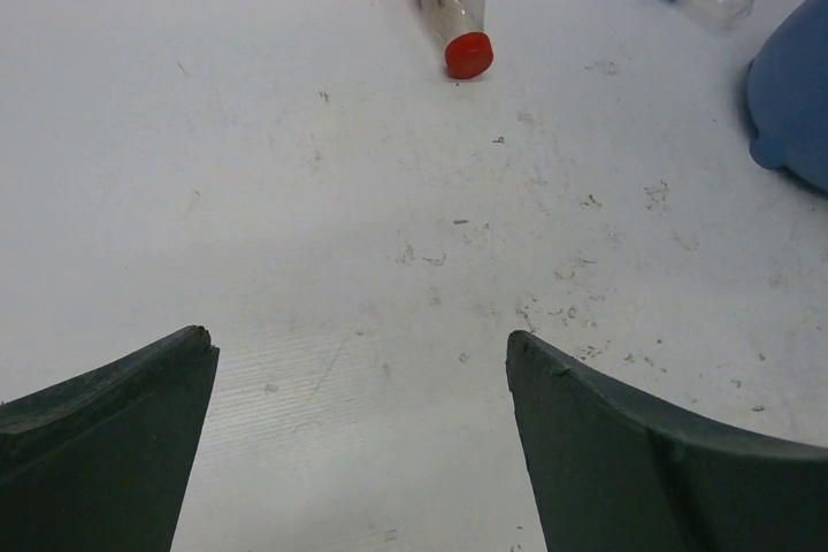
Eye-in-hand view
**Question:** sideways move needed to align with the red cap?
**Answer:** right by 81 millimeters

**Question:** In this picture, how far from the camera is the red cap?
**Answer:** 417 millimeters

